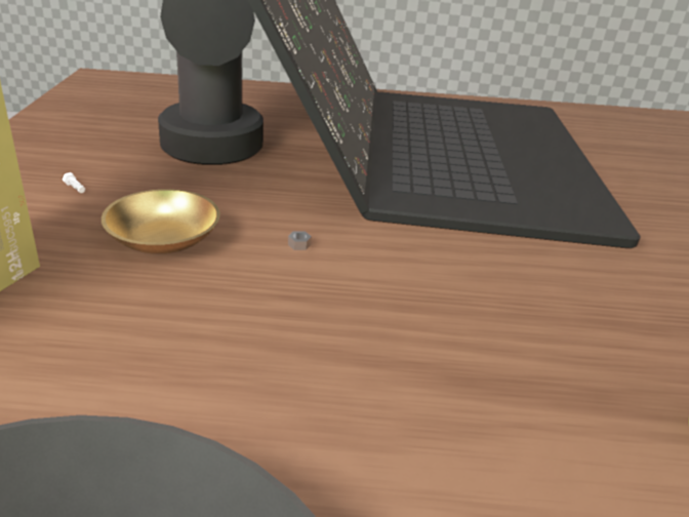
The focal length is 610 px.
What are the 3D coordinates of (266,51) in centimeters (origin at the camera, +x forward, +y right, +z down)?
(265.4, -34.6, -91.1)

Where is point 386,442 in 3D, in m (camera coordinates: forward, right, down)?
(0.322, 0.022, 0.097)

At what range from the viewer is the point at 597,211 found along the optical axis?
1.818 ft

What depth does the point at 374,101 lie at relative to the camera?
2.492ft

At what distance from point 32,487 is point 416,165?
0.451 meters

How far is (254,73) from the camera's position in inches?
106.69

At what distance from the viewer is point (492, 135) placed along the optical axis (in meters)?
0.699

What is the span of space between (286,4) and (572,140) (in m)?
0.375

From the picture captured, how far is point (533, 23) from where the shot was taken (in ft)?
8.078

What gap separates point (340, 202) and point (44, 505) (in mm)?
361

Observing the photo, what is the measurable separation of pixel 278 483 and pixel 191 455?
1.65 inches

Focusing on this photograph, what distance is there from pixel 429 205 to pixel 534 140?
23.0 centimetres

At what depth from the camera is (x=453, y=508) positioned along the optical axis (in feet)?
0.962

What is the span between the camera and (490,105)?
0.795 meters

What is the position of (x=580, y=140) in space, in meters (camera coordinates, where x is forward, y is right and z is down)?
(0.745, 0.281, -0.141)

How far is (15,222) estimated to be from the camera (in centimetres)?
39.3

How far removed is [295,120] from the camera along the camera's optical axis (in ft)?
2.382
